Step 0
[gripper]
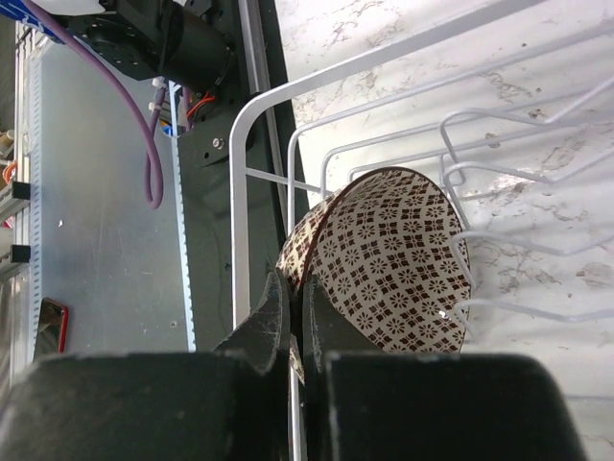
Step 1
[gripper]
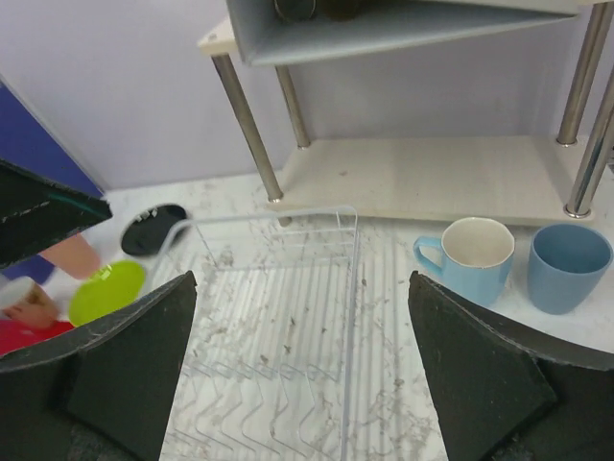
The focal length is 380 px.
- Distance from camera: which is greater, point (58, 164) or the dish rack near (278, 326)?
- Point (58, 164) lies farther out.
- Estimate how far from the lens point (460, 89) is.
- It's about 65 centimetres away.
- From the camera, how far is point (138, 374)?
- It's roughly 10 centimetres from the lens.
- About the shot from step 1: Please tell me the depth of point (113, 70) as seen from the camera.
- It's roughly 74 centimetres from the lens.
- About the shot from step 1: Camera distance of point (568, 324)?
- It's 47 centimetres away.
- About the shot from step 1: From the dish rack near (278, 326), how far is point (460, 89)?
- About 50 centimetres, straight-line.
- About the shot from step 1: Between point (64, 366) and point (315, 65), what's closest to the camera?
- Point (64, 366).
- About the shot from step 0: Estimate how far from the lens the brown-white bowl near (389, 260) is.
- The depth is 20 centimetres.
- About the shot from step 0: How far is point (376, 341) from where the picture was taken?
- It's roughly 19 centimetres from the lens.
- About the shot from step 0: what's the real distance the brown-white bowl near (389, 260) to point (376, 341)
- Somewhere around 4 centimetres.
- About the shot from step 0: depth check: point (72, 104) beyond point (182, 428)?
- yes
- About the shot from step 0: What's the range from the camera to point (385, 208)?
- About 19 centimetres from the camera.
